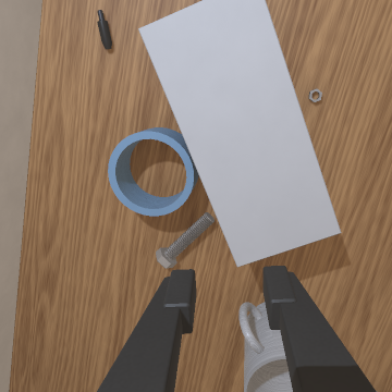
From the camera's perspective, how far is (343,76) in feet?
1.22

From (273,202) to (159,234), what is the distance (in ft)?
0.59

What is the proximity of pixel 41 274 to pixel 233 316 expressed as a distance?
10.19 inches

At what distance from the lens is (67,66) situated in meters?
0.41

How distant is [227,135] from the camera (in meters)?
0.31

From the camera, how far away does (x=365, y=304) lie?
44.0cm

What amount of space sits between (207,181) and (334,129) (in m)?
0.17

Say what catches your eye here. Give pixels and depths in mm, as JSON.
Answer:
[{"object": "box", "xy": [242, 125], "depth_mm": 309}, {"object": "bolt", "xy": [183, 241], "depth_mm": 431}, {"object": "nut", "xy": [318, 98], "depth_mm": 376}, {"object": "plug", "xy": [104, 30], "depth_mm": 387}, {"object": "mug", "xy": [262, 352], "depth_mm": 373}]

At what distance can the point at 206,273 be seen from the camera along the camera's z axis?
45.9 cm

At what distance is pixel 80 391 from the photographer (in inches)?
21.18

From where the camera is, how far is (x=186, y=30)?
29.6 centimetres

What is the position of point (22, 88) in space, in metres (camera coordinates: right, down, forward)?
(-0.391, -0.244, 0.855)

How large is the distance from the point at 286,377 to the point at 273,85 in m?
0.36

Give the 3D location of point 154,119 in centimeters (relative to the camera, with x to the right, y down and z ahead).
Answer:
(-4.7, -8.8, 41.5)

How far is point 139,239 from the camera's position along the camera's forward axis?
45.9 cm
